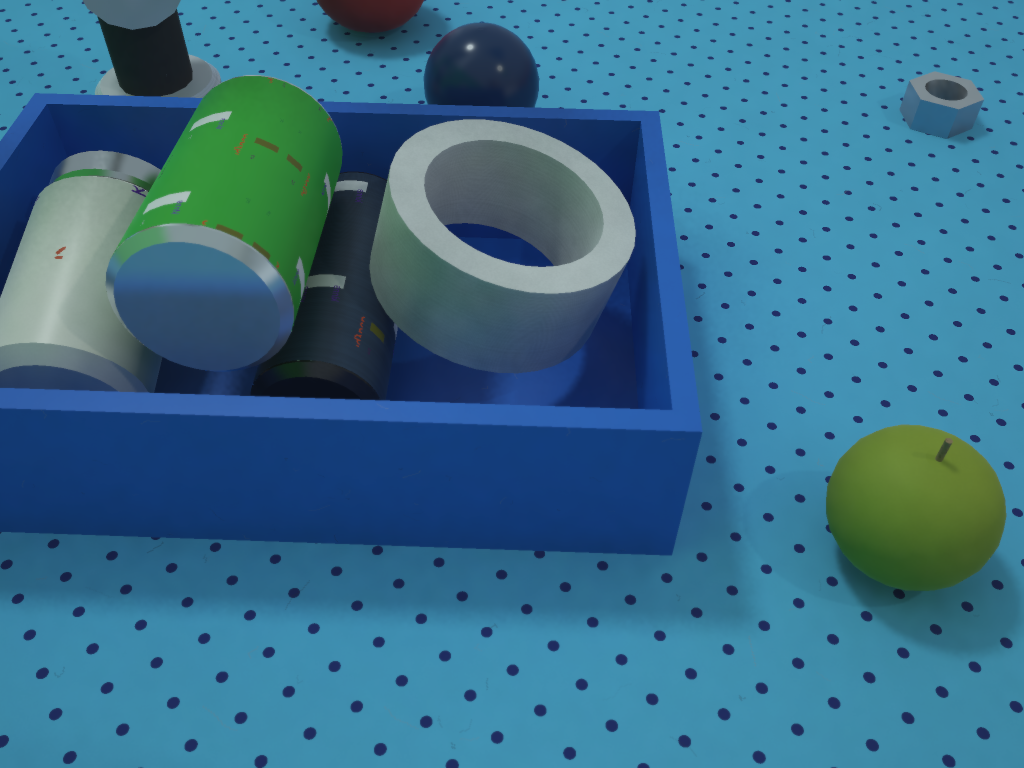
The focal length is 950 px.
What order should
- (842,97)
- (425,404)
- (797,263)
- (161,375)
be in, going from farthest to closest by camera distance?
(842,97) > (797,263) > (161,375) > (425,404)

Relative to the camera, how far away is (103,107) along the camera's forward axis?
1.477ft

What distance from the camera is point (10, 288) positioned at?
1.224 feet

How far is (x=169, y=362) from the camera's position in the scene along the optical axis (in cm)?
43.4

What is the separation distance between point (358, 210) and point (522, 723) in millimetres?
232

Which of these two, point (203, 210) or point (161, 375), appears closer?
point (203, 210)

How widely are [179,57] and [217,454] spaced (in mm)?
294

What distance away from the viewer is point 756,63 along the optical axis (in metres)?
0.635

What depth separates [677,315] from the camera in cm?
35.4

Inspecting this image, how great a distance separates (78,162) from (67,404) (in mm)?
140

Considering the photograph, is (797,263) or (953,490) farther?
(797,263)

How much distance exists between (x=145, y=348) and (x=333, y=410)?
0.108 m

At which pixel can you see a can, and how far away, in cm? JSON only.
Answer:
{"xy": [229, 228], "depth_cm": 32.2}

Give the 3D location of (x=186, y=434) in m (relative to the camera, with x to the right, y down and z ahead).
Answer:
(-0.112, 0.017, 0.326)

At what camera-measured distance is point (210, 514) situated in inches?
14.19

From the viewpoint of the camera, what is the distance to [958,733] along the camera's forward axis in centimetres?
32.3

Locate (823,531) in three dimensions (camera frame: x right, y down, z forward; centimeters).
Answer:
(12.5, 5.9, 37.9)

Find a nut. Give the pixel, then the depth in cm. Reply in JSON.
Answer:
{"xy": [941, 104], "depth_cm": 56.3}

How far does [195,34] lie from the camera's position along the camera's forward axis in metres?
0.653
